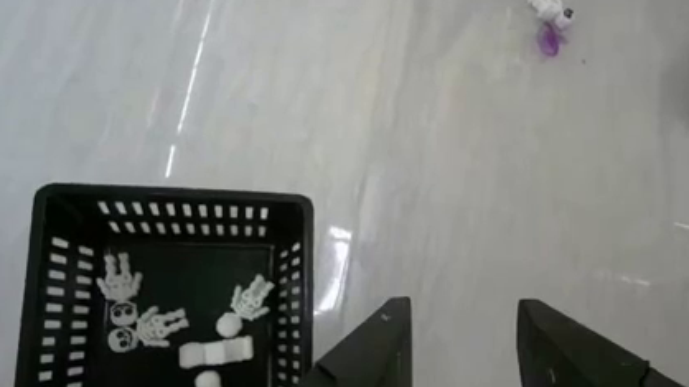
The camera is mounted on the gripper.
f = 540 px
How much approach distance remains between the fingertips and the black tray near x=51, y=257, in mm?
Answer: About 105 mm
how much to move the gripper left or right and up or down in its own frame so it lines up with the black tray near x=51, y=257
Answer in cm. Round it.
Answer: 16 cm to the left; 3 cm down
